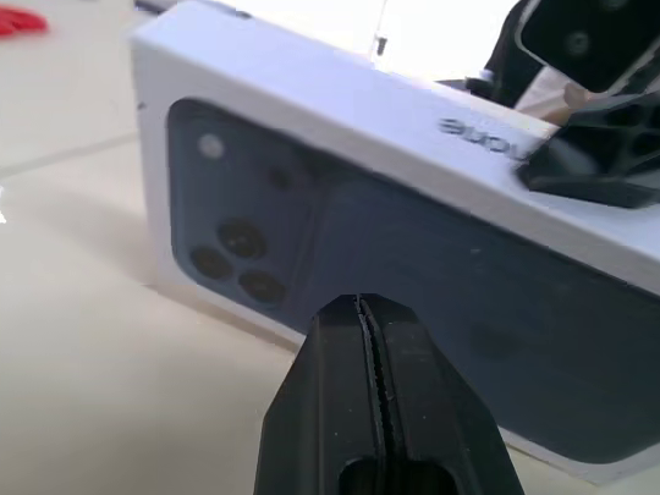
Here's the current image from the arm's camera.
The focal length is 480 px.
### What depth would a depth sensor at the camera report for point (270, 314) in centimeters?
Roughly 16.5 cm from the viewpoint.

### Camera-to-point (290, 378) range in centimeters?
Roughly 7.0 cm.

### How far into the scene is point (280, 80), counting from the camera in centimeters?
Somewhere near 11.2 cm.

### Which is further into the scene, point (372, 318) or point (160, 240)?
Point (160, 240), by depth.

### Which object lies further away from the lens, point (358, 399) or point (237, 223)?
Point (237, 223).

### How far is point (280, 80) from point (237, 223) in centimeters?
4.5 cm or so.

